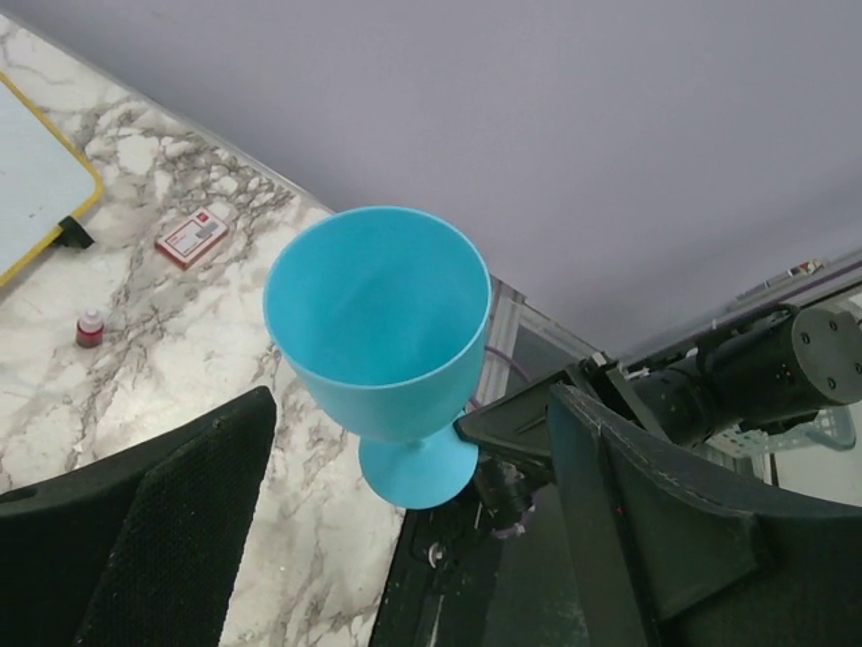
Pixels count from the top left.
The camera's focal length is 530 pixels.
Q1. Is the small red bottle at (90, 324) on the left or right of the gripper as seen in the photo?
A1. left

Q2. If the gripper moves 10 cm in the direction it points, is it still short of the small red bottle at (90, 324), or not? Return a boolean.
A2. true

